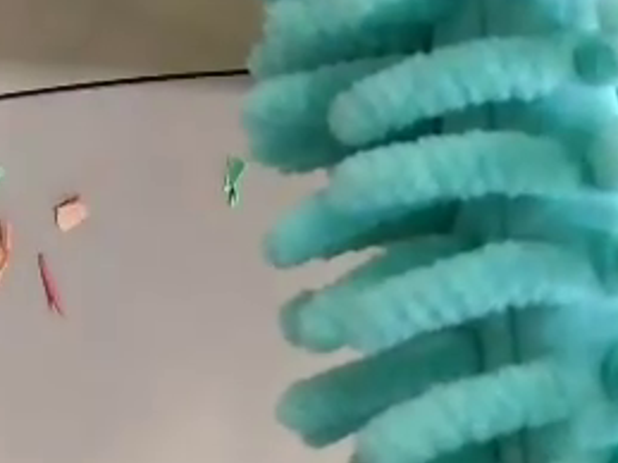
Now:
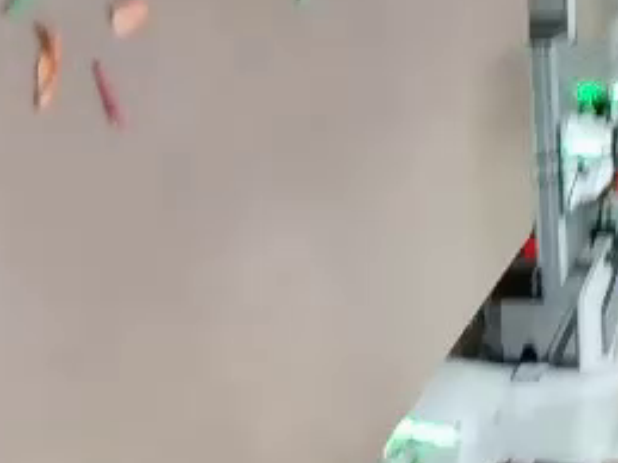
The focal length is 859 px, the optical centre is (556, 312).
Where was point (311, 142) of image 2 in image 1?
[236, 336]
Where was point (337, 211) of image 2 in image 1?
[259, 401]
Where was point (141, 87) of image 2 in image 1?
[81, 278]
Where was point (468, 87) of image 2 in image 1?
hidden
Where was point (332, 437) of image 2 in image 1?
out of view
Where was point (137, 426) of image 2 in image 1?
out of view
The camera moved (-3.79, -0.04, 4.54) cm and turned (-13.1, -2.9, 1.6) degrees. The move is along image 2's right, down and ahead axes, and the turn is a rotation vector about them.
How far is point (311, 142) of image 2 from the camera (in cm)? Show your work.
Match in image 1: (236, 336)
Lens distortion: too large to triangulate
Depth by eye ≈ 50.7 cm
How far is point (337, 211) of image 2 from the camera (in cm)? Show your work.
Match in image 1: (259, 401)
Lens distortion: too large to triangulate
Depth by eye ≈ 54.7 cm
